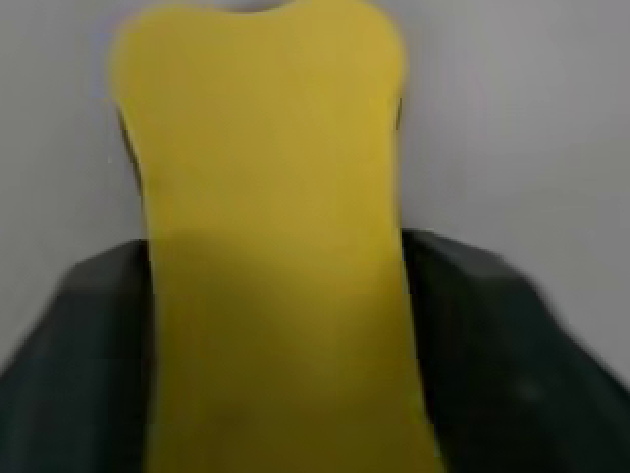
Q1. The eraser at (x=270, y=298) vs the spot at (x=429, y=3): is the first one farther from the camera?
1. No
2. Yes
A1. 1

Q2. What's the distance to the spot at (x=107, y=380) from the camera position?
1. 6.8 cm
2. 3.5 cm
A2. 1

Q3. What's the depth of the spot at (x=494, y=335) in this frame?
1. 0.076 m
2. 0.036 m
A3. 1

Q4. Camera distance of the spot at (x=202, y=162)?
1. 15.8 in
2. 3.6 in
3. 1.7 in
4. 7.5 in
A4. 2

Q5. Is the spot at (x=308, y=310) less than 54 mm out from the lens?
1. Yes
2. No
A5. 2

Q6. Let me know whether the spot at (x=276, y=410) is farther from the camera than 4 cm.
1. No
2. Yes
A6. 2

